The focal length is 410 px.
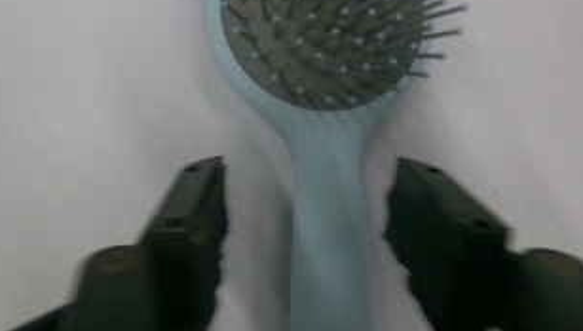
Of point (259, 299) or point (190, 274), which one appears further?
point (259, 299)

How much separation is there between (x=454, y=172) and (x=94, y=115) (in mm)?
126

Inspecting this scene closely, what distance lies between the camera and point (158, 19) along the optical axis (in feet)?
0.437

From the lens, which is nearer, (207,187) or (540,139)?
(207,187)

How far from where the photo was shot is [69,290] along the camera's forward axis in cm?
12.9

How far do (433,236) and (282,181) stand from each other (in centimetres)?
6.8

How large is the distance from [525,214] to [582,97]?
49 mm

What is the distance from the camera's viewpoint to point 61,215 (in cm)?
12.8

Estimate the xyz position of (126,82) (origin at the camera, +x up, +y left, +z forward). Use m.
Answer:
(0.027, 0.054, 0.131)

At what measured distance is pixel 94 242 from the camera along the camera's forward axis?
13.0 centimetres

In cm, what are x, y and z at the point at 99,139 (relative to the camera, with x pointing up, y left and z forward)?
(0.8, 6.2, 13.0)

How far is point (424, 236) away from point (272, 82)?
0.067 m

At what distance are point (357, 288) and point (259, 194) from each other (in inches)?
1.89

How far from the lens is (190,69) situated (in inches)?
5.33

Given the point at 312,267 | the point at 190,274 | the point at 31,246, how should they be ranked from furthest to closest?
1. the point at 31,246
2. the point at 312,267
3. the point at 190,274

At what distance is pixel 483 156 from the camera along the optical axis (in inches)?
6.09

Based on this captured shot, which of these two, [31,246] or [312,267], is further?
[31,246]

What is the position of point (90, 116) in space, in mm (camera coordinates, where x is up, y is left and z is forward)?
(16, 65, 129)

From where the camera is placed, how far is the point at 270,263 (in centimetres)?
14.1

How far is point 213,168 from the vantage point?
0.309 ft

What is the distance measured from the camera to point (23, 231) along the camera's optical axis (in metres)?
0.126

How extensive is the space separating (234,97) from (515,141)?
0.343 ft

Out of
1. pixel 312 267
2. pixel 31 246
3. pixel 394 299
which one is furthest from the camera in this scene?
pixel 394 299
